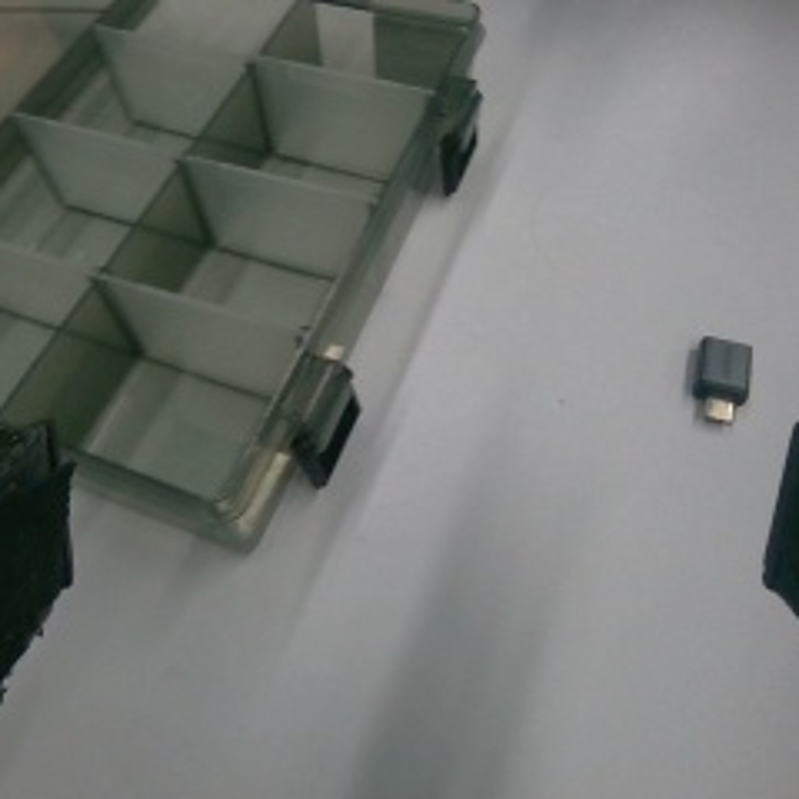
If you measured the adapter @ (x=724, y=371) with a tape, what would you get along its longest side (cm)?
2.5 cm

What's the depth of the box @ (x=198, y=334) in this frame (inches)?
8.0 in

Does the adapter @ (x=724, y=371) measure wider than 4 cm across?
No

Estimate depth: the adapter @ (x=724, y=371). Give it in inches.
8.3 in

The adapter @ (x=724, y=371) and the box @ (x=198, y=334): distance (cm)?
15.3 cm

